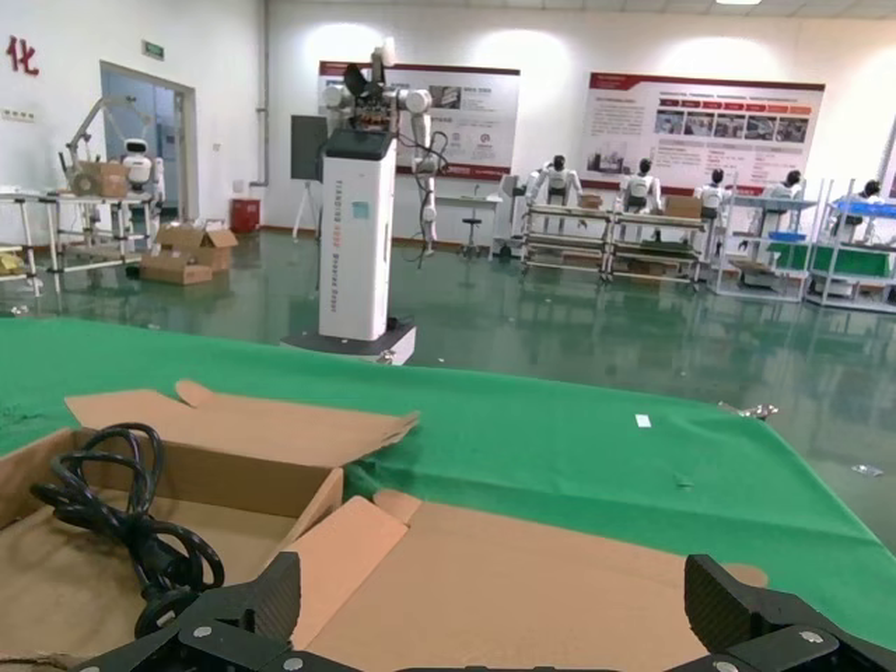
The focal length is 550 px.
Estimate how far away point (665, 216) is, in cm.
603.6
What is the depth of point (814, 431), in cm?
268.8
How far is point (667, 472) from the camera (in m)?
0.570
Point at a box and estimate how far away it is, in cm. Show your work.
Pixel: (679, 206)
Edges: (666, 205), (701, 208)
Apparent span = sqrt((701 - 666)**2 + (208 - 205)**2) = 35 px
True span ~ 37.6 cm
Depth = focal length * true span / apparent span = 550 * 37.6 / 35 = 590.9 cm
